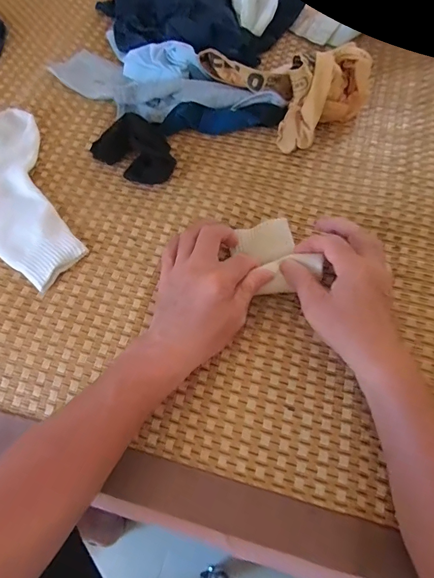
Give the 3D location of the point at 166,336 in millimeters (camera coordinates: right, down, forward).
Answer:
(-47, 45, 349)

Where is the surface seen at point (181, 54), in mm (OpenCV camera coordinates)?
(-47, -311, 494)

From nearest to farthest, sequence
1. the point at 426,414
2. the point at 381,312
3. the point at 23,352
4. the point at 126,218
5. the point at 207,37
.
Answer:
the point at 426,414 < the point at 381,312 < the point at 23,352 < the point at 126,218 < the point at 207,37

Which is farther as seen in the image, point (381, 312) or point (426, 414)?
point (381, 312)

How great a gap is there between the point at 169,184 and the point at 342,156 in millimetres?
230

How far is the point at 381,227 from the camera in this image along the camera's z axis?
1.465 ft

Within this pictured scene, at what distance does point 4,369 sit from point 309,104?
0.464 m

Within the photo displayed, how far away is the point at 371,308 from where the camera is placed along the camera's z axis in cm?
35.3

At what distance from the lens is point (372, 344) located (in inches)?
13.80

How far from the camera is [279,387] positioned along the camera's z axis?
0.381m

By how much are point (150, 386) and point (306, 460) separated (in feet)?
0.544

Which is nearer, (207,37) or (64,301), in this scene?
(64,301)

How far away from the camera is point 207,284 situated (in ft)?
1.169

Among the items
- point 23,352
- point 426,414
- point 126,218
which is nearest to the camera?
point 426,414

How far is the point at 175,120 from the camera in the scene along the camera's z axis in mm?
500

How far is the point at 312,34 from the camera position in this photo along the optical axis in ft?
1.907

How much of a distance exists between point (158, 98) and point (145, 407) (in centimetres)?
39.2

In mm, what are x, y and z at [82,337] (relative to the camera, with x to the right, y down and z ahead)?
(-146, 53, 405)

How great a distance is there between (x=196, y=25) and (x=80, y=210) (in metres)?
0.319

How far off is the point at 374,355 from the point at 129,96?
431 mm

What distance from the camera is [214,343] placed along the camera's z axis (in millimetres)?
361

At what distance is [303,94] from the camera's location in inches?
18.13

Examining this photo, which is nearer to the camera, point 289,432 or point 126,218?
point 289,432
